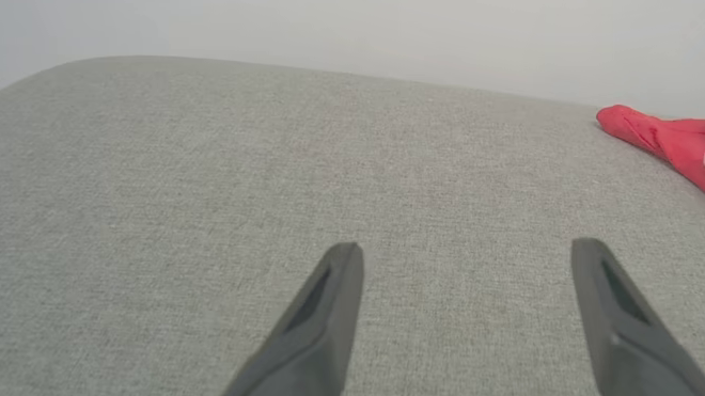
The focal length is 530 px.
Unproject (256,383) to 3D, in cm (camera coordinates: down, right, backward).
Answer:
(2.4, -1.2, -7.5)

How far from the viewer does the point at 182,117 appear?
0.391 meters

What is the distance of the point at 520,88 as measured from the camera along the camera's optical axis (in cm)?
65.7

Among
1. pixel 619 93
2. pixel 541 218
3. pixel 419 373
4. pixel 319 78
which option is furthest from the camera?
pixel 619 93

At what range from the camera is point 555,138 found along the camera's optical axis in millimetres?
362

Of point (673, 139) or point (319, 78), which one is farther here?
point (319, 78)

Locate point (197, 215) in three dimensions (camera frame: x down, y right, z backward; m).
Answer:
(0.008, -0.078, -0.298)

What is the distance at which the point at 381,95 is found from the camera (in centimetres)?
42.9

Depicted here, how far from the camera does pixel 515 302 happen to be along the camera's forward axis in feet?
0.786

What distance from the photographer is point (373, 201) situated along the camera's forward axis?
301 mm

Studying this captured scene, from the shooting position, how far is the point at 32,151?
363mm

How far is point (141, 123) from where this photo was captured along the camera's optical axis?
0.384 m

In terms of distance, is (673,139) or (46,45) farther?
(46,45)

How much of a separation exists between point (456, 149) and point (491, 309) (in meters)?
0.137

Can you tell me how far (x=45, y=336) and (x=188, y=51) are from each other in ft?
1.691

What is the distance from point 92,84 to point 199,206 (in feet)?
0.698

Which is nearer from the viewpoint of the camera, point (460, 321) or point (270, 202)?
point (460, 321)

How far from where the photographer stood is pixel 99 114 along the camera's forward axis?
0.399m

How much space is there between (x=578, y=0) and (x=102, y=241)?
1.831 ft

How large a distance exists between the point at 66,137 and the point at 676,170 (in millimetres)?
404

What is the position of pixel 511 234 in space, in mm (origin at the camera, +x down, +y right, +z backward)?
(20, 84, -274)

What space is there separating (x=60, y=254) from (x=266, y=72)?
0.815 ft

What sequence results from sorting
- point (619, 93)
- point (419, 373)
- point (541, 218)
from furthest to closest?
point (619, 93)
point (541, 218)
point (419, 373)
